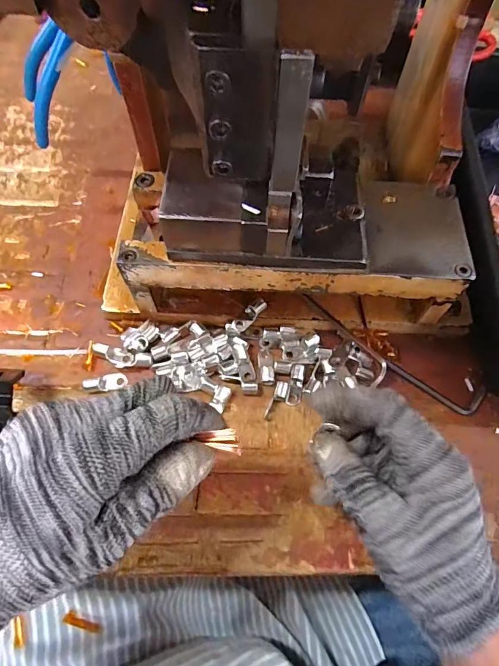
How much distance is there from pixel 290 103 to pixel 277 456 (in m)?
0.23

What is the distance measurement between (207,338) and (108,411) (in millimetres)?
162

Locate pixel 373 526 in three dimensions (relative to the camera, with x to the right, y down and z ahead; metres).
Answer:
(0.059, 0.092, 0.195)

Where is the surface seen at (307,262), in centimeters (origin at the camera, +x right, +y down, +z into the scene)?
(3.8, -4.6, 26.8)

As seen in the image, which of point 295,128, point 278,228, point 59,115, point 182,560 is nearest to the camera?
point 295,128

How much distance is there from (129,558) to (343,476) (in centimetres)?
16.1

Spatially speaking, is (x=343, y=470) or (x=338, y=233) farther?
(x=338, y=233)

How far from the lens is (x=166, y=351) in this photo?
0.33 m

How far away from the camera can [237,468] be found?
29.6 cm

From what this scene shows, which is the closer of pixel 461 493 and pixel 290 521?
pixel 461 493

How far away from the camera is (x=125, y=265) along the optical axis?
27.5 cm

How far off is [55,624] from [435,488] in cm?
33.8

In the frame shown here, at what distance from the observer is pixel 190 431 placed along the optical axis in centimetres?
18.2

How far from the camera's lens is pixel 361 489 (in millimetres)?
203

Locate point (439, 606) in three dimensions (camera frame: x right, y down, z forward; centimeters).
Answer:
(8.6, 12.4, 18.4)

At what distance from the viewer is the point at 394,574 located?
0.19m

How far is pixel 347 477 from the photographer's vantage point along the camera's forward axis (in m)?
0.21

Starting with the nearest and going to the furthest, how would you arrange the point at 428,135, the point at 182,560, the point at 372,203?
1. the point at 182,560
2. the point at 372,203
3. the point at 428,135

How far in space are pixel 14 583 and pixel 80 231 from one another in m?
0.31

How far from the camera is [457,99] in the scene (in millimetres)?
301

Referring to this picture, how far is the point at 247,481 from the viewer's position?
0.963ft

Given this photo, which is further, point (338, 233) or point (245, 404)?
point (245, 404)

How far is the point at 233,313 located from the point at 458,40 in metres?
0.25
